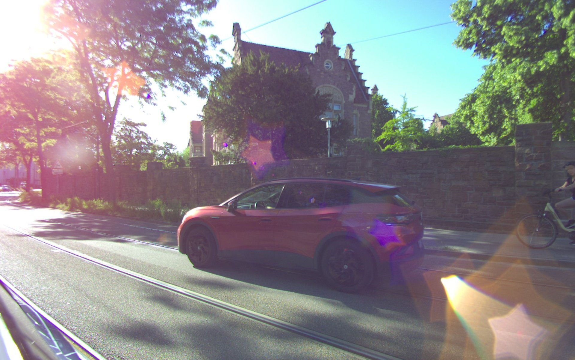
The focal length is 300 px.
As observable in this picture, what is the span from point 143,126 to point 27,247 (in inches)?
1599

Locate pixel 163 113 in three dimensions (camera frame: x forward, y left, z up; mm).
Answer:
(19962, 7973, 4229)

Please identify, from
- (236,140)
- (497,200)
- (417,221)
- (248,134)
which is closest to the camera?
(417,221)

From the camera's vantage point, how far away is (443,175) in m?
8.80

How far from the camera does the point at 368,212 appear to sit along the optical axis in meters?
4.07

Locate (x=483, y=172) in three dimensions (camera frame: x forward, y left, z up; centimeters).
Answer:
(819, -550, 16)

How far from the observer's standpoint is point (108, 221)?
1321 centimetres

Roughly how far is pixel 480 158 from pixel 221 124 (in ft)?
49.9

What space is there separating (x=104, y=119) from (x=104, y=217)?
15.5ft

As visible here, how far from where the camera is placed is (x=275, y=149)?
787 inches

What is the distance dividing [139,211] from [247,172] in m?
5.12

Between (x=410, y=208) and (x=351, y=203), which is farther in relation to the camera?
(x=351, y=203)

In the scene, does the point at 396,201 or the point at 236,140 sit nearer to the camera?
the point at 396,201

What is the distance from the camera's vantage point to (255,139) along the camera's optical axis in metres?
20.6

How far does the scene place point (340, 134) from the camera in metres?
19.9

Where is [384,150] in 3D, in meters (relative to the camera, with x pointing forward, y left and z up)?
(10.52, -3.57, 0.98)

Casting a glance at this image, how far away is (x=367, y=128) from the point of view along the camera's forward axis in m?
38.0

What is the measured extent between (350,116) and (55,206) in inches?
1079

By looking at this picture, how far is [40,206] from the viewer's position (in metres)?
22.5

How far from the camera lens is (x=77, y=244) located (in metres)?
7.79

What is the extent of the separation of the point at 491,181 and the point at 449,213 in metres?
5.72

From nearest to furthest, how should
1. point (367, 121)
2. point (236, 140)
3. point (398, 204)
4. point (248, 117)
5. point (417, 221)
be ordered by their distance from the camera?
point (417, 221) → point (398, 204) → point (248, 117) → point (236, 140) → point (367, 121)
